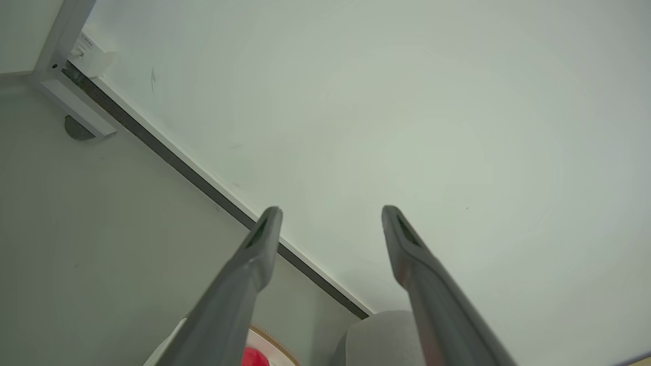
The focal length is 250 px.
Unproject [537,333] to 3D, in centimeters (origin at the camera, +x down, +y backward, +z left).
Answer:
(61.2, -104.1, -92.2)

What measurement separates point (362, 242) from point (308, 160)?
339 mm

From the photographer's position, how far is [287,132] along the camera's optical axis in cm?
67.8

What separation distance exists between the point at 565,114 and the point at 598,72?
0.11m

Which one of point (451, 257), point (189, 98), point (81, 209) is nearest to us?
point (81, 209)

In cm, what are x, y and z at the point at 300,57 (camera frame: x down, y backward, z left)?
(-32.8, -59.1, 6.4)

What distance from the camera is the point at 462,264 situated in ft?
2.87

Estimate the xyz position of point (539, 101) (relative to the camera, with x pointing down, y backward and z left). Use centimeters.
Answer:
(-23.5, -61.0, -53.9)

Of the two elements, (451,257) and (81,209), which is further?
(451,257)

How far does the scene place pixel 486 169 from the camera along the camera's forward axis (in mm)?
703

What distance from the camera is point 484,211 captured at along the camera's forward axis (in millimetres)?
768

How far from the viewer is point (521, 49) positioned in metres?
0.56

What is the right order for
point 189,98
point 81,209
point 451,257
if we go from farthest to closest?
point 451,257
point 189,98
point 81,209

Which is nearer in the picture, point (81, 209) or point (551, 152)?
point (81, 209)

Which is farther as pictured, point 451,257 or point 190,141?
point 451,257

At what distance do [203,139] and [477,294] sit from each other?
1098mm

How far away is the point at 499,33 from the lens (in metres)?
0.55

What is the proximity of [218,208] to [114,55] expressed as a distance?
480 mm

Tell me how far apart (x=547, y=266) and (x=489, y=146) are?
55.4 cm

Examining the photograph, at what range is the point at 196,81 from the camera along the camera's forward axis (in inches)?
24.49

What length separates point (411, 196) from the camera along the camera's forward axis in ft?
2.48

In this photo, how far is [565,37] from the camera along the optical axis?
53.8cm

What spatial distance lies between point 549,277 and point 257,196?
1086 millimetres
